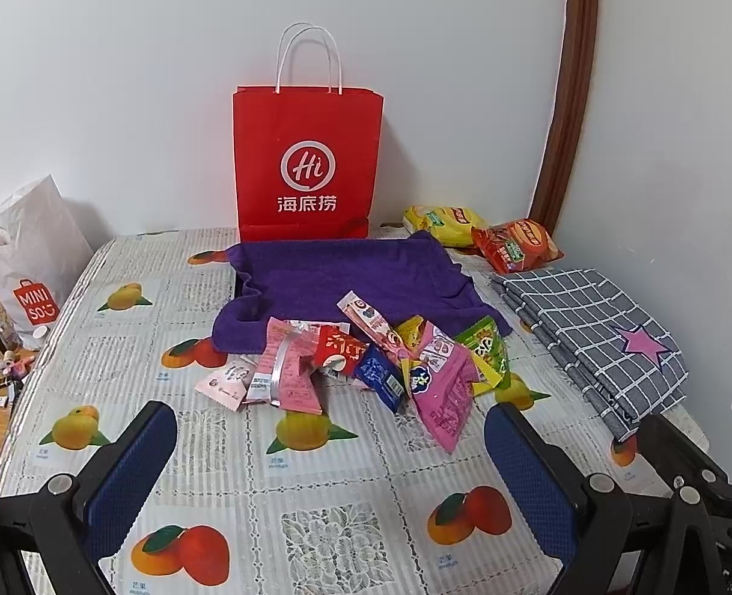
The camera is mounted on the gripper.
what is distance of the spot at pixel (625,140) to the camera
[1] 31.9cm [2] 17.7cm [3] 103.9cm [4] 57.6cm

[4]

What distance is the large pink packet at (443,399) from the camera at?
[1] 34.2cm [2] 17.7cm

[1]

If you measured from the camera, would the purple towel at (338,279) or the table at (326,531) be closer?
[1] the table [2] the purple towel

[1]

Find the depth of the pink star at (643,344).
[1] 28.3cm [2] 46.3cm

[2]

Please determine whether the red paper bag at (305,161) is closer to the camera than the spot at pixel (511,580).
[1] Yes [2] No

[2]

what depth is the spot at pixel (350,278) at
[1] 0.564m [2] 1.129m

[1]

